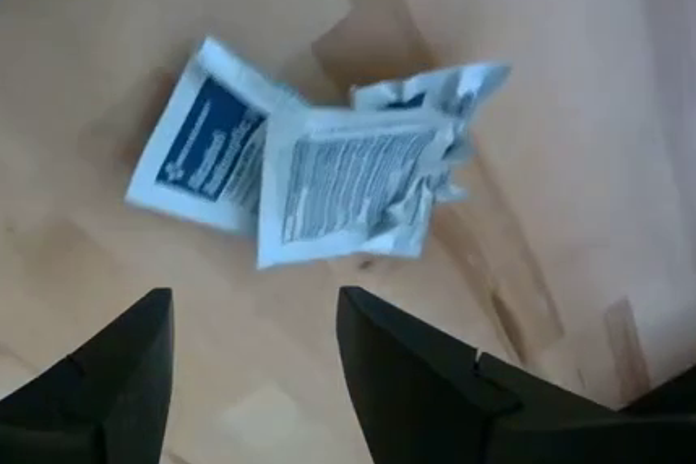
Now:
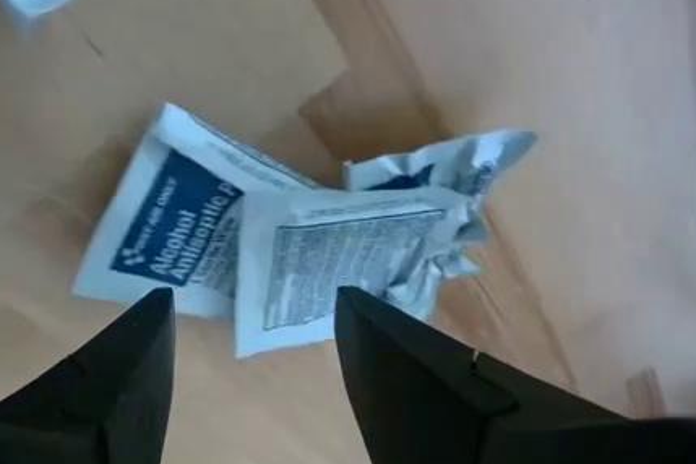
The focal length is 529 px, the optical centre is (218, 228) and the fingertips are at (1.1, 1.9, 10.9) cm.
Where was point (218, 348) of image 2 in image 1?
[241, 259]
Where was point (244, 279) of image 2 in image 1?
[266, 192]
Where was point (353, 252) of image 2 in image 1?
[358, 169]
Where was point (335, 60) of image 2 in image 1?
[340, 4]
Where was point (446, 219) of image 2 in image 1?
[436, 140]
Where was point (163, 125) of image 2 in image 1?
[202, 55]
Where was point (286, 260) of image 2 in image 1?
[301, 174]
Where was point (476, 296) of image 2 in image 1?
[462, 219]
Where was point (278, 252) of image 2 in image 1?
[295, 167]
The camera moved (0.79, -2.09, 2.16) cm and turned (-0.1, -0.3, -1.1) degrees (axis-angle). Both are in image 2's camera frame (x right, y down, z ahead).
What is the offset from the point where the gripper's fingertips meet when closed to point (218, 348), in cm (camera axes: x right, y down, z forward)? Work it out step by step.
In image 1: (241, 259)
Lens distortion: small
With the camera's turn undone = (241, 259) rotated by (0.1, 0.3, 1.1) degrees = (243, 259)
Disparity in y = 259 − 348 = -89 px
Pixels from centre = 259 − 228 = 31 px
Depth = (focal length × move down − pixels from centre × move ahead) / disparity = (529 × (-2.09) − 31 × 2.16) / (-89) = (-1105.61 − 66.96) / (-89) = -1172.57 / (-89) = 13.2 cm
Right of the camera = (x − centre x) × depth / focal length = (218 − 218) × 13.2 / 529 = 0.0 cm
Down from the camera = (y − centre y) × depth / focal length = (348 − 228) × 13.2 / 529 = 3.0 cm
Offset = (right, down, depth) − fingertips = (0.0, 3.0, 13.2) − (1.1, 1.9, 10.9) = (-1.1, 1.1, 2.3) cm
Between the fingers? no
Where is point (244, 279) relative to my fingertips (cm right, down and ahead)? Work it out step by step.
In image 1: (266, 192)
Lens distortion: small
With the camera's turn undone = (266, 192) rotated by (0.1, 0.3, 1.1) degrees = (269, 192)
Disparity in y = 192 − 279 = -87 px
Pixels from centre = 192 − 228 = -36 px
Depth = (focal length × move down − pixels from centre × move ahead) / disparity = (529 × (-2.09) − (-36) × 2.16) / (-87) = (-1105.61 − (-77.76)) / (-87) = -1027.85 / (-87) = 11.8 cm
Right of the camera = (x − centre x) × depth / focal length = (244 − 218) × 11.8 / 529 = 0.6 cm
Down from the camera = (y − centre y) × depth / focal length = (279 − 228) × 11.8 / 529 = 1.1 cm
Offset = (right, down, depth) − fingertips = (0.6, 1.1, 11.8) − (1.1, 1.9, 10.9) = (-0.5, -0.8, 0.9) cm
Between the fingers? maybe
